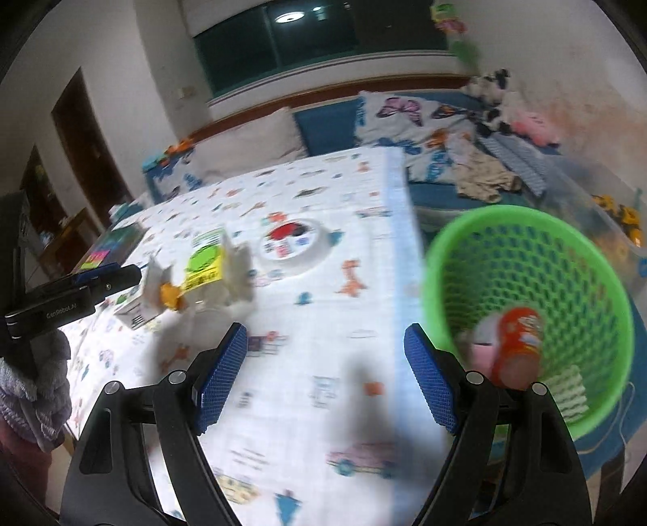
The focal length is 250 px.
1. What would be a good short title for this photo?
Gripper over a patterned tabletop
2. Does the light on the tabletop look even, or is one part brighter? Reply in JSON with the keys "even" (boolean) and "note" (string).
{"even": false, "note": "A bright, washed-out glare falls on part of the printed cloth, while other parts are in shadow."}
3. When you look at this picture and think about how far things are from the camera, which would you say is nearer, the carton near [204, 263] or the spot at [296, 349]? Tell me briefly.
The spot at [296, 349] is closest.
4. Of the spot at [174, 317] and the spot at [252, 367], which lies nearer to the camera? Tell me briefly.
The spot at [252, 367].
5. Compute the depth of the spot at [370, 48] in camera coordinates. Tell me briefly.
That's 138.2 cm.
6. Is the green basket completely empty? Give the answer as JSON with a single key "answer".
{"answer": "no"}
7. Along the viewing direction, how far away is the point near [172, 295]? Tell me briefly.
It's about 26.8 cm away.
